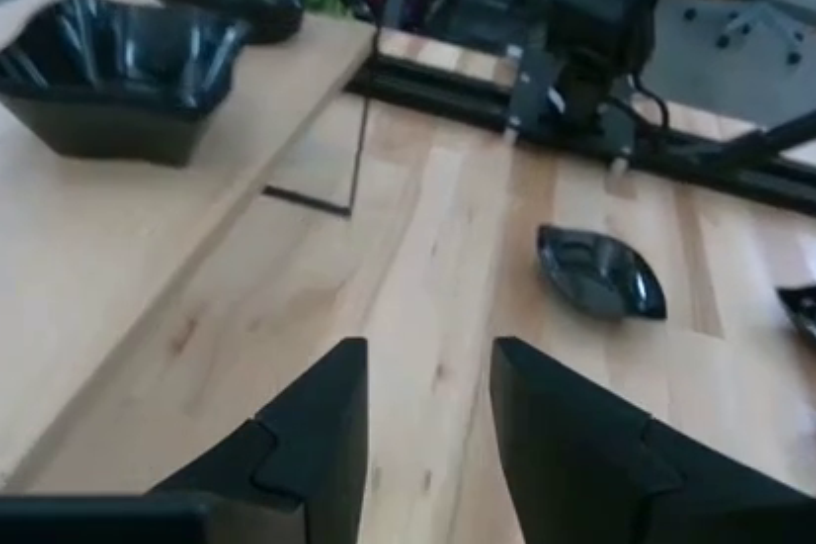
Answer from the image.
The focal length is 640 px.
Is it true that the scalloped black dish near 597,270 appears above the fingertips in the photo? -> Yes.
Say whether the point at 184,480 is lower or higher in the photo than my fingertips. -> In the photo, the point at 184,480 appears lower than the fingertips.
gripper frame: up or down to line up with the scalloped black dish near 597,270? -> Move down.
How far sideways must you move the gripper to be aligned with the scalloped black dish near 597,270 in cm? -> My estimate is 14.7cm to the right.
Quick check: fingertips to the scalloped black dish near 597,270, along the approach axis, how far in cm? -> Around 33.0cm forward.
